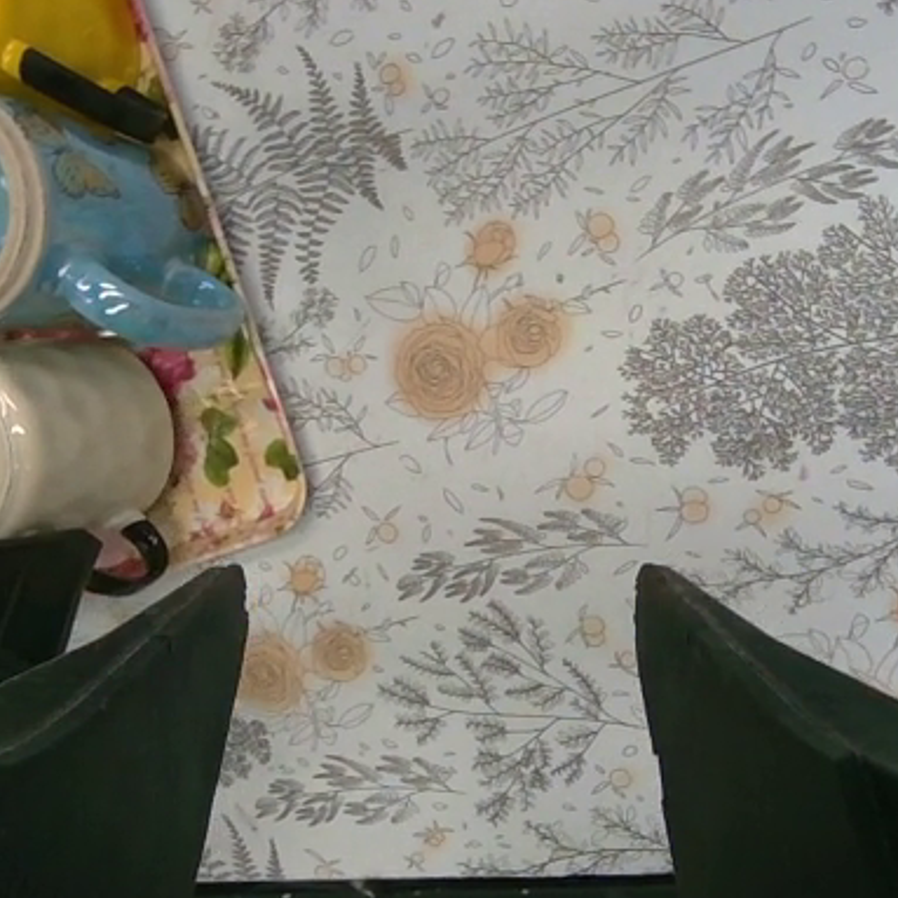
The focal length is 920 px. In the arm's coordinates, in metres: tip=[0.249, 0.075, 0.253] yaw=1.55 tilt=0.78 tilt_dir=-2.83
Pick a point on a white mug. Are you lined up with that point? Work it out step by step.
White mug: at (10, 437)
Spot straight below the gripper: (625, 432)
Error right in the image ~ -0.216 m
Error up in the image ~ 0.001 m
Image right, in the arm's axes = (cos(yaw), sin(yaw)) = (cos(1.55), sin(1.55)) = (0.021, 1.000)
Image up, in the arm's axes = (-sin(yaw), cos(yaw)) = (-1.000, 0.021)
Move = error right * image right + error up * image up = -0.216 * (0.021, 1.000) + 0.001 * (-1.000, 0.021) = (-0.006, -0.216) m
New position = tip + move = (0.249, 0.075) + (-0.006, -0.216) = (0.243, -0.141) m
Length of the move = sqrt((-0.006)**2 + (-0.216)**2) = 0.216 m
Lined up (within 0.02 m)? 0.216 >= 0.02, so no
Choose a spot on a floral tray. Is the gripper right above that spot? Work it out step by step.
Floral tray: at (235, 495)
Spot straight below the gripper: (625, 432)
Error right in the image ~ -0.178 m
Error up in the image ~ -0.036 m
Image right, in the arm's axes = (cos(yaw), sin(yaw)) = (cos(1.55), sin(1.55)) = (0.021, 1.000)
Image up, in the arm's axes = (-sin(yaw), cos(yaw)) = (-1.000, 0.021)
Move = error right * image right + error up * image up = -0.178 * (0.021, 1.000) + (-0.036) * (-1.000, 0.021) = (0.032, -0.179) m
New position = tip + move = (0.249, 0.075) + (0.032, -0.179) = (0.281, -0.104) m
Length of the move = sqrt(0.032**2 + (-0.179)**2) = 0.182 m
Lined up (within 0.02 m)? 0.182 >= 0.02, so no
